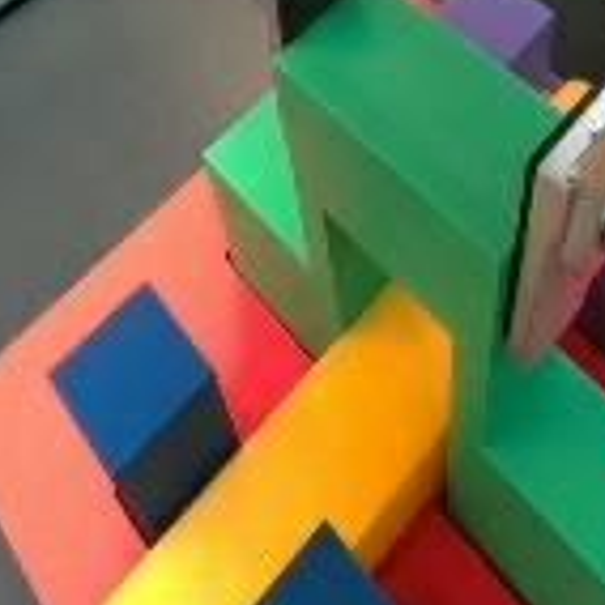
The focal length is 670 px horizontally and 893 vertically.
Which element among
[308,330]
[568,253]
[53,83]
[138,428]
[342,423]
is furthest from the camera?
[53,83]

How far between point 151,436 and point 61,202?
0.214m

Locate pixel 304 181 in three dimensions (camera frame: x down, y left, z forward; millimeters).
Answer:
(-22, -1, 166)

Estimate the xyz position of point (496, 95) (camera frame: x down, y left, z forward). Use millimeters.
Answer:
(-32, -41, 136)

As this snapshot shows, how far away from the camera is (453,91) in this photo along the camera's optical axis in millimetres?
138

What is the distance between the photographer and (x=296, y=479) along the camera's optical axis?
17.7cm

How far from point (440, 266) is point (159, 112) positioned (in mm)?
265

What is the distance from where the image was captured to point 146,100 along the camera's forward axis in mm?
372

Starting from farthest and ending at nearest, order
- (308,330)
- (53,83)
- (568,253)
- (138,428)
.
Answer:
(53,83) → (308,330) → (138,428) → (568,253)

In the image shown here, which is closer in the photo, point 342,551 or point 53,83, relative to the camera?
point 342,551

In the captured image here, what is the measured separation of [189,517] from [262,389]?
0.053 metres

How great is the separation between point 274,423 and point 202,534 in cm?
2.9

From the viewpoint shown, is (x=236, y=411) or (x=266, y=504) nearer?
(x=266, y=504)

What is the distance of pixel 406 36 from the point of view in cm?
14.8

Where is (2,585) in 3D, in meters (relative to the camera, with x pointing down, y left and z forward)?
(0.082, 0.114, 0.264)

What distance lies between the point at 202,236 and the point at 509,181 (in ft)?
0.495

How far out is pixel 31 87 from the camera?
15.32 inches

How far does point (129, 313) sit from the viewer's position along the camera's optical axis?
17.5 centimetres

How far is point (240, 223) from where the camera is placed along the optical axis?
8.69 inches

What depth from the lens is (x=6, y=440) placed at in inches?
9.00

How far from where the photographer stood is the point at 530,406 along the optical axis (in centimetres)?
16.2

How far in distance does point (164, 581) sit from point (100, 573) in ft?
0.137

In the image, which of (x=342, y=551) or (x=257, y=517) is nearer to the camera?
(x=342, y=551)
